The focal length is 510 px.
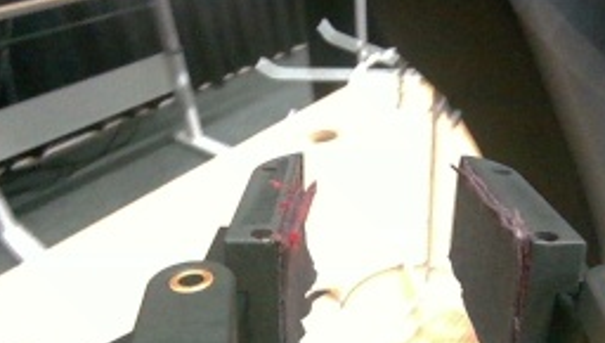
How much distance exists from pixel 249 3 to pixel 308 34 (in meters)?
1.060

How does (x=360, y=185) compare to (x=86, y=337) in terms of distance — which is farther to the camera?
(x=360, y=185)

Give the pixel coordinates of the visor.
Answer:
(601,50)

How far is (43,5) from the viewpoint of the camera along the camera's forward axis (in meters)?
1.215

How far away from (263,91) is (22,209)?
1.224m

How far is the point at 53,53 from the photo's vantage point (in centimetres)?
207.1

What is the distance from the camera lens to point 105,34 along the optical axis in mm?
2188

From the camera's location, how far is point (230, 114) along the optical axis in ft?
7.939

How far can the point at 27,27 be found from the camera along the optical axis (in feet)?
6.396

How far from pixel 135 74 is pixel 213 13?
81.7cm

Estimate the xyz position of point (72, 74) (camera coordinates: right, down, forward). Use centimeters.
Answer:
(-92.9, -39.2, 214.3)

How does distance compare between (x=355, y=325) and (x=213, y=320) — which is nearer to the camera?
(x=213, y=320)

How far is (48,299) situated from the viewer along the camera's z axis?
1.615 feet

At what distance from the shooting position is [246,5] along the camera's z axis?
271.6 cm

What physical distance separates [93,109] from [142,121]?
598mm

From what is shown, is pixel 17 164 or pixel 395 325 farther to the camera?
pixel 17 164

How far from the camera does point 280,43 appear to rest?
2942mm

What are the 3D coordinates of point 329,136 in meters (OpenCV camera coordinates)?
(0.039, -0.049, 0.719)
